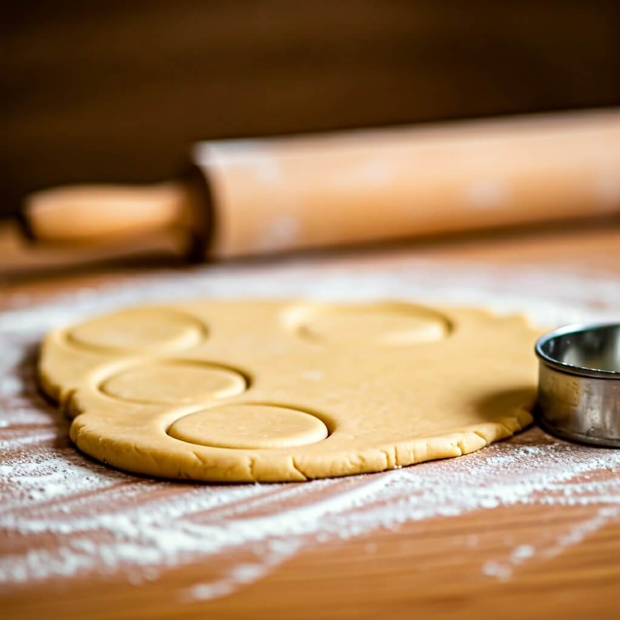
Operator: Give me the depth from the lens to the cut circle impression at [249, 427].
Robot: 20.9 inches
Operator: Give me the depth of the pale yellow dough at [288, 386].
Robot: 22.8 inches
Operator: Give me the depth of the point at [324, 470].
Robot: 19.7 inches
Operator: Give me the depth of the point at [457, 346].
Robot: 24.6 inches
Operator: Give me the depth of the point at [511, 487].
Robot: 19.5 inches
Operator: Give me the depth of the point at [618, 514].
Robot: 18.6 inches
